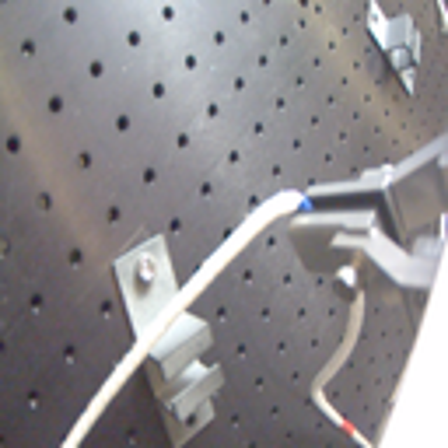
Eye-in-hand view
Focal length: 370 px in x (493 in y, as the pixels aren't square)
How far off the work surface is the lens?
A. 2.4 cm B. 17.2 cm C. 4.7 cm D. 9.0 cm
B.
